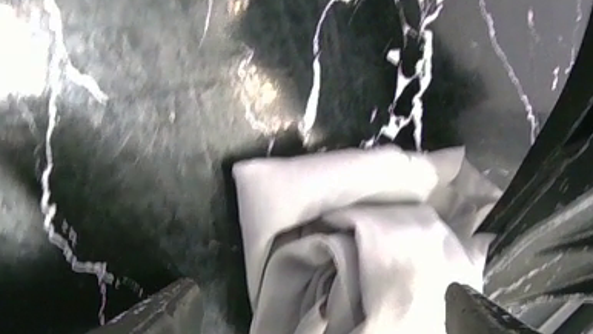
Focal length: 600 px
how much further forward from fingertips to the cloth seen at 358,236
[cm]
1.9 cm.
How far is the cloth seen at 358,236 laterally from where the fingertips are in cm?
Right 1.0 cm.
